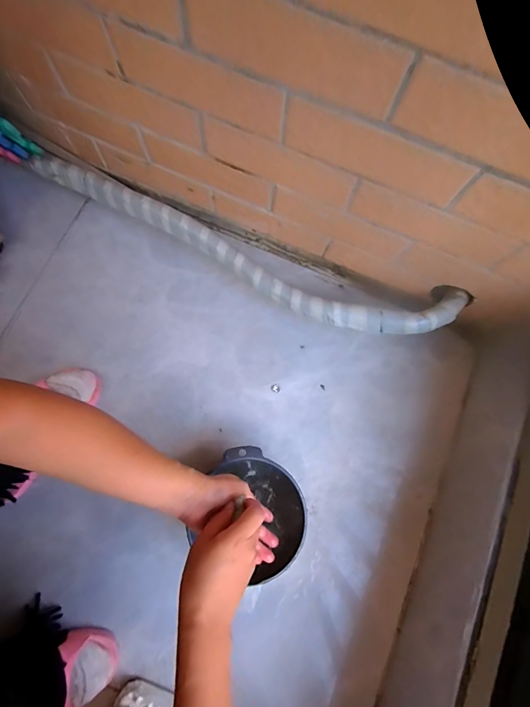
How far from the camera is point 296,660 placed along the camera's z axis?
47.9 cm

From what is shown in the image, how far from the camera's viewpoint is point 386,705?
459 millimetres

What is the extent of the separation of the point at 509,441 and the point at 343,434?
8.86 inches

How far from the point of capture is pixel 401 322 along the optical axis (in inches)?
19.51

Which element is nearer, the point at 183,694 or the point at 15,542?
the point at 183,694

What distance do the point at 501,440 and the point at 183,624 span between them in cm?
44.8

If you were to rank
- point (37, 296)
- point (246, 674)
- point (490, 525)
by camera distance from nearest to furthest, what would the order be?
1. point (490, 525)
2. point (246, 674)
3. point (37, 296)

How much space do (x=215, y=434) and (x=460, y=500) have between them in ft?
1.250

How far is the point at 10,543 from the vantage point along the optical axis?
495mm

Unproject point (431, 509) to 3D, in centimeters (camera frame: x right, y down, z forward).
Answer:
(26.7, 25.0, 52.1)

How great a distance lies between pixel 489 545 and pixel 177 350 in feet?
1.708

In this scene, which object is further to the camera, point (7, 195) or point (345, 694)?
point (7, 195)

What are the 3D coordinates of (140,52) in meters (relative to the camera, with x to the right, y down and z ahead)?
(-0.152, -0.367, 0.396)

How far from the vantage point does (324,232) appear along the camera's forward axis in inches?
20.10

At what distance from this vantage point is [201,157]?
45.7 cm

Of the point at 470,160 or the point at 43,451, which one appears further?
the point at 470,160

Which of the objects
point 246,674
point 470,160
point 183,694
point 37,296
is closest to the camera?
point 183,694

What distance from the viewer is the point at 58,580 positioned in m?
0.479

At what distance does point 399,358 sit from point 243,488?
354 mm

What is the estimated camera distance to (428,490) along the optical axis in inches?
20.60

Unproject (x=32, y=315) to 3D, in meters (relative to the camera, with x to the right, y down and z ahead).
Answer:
(-0.413, -0.067, 0.578)

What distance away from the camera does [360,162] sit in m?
0.368

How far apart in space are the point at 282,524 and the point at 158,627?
0.239 m
